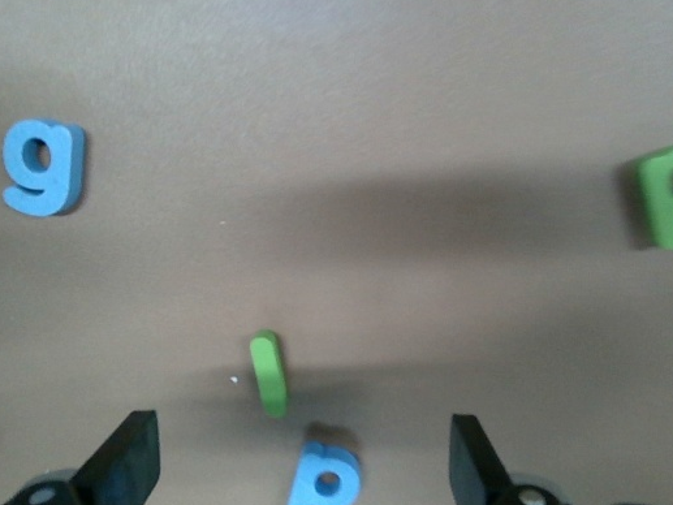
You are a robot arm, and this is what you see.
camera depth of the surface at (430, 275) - 0.18 metres
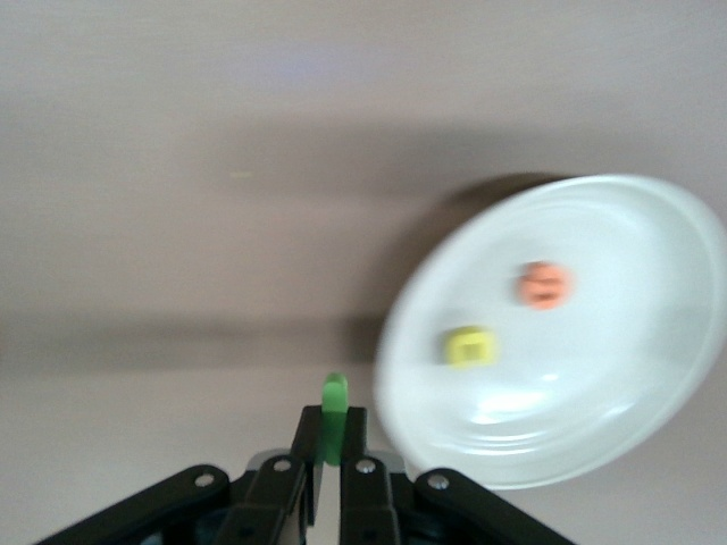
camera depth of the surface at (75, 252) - 0.20 metres
